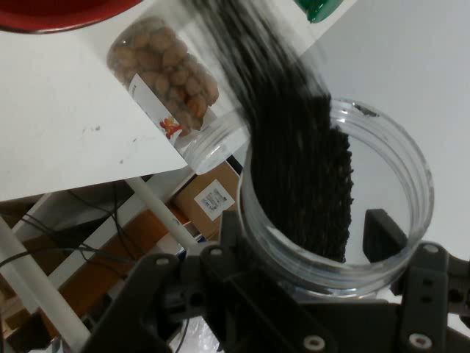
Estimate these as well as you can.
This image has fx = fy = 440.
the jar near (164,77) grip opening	6.0 centimeters.
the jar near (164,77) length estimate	12.9 centimeters.
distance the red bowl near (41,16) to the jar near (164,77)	15.7 centimeters.
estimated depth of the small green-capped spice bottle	30.6 centimeters.
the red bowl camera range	19.2 centimeters.
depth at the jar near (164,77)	34.7 centimeters.
